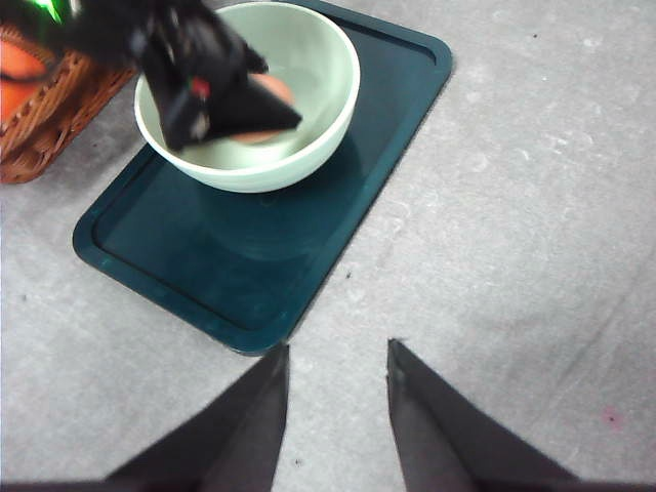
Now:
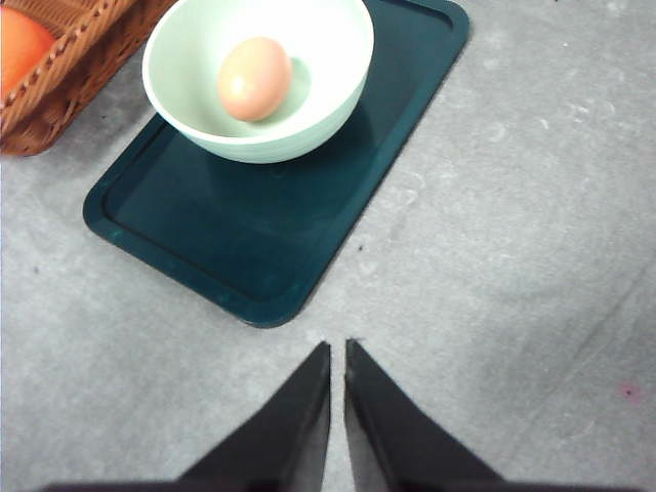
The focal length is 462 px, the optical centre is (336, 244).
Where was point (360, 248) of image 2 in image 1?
[348, 275]
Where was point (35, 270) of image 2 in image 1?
[23, 297]
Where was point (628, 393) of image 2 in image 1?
[611, 419]
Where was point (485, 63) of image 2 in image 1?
[468, 96]
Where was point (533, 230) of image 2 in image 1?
[516, 258]
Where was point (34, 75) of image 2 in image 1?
[27, 106]
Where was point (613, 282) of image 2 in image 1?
[594, 309]
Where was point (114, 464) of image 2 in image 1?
out of view
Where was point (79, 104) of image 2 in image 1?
[70, 133]
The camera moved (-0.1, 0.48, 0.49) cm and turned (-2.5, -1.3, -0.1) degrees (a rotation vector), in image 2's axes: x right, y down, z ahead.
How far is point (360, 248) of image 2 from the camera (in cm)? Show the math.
In image 1: (348, 275)
Lens distortion: small
Without the rotation = (348, 275) rotated by (2.5, 1.3, 0.1) degrees = (358, 255)
Disparity in y = 255 - 248 = 7 px, too small to triangulate
Depth ≈ 28.0 cm
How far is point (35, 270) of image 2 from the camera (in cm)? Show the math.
In image 1: (23, 297)
Lens distortion: small
Without the rotation = (23, 297) rotated by (2.5, 1.3, 0.1) degrees = (39, 276)
Disparity in y = 276 - 270 = 6 px, too small to triangulate
Depth ≈ 29.4 cm
